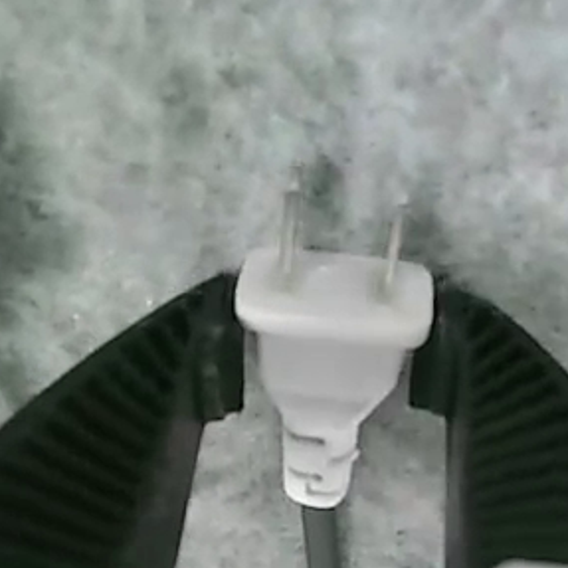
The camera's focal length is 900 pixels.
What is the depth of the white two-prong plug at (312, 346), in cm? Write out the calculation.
Real size ≈ 2.3 cm
Opposite edges: (236, 307), (393, 388)
Size in pixels = √((393 - 236)² + (388 - 307)²) = 177 px
Depth = focal length · real size / size in pixels = 900 · 2.3 / 177 = 11.7 cm
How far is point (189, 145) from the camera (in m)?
0.12
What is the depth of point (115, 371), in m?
0.10
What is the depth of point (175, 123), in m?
0.11
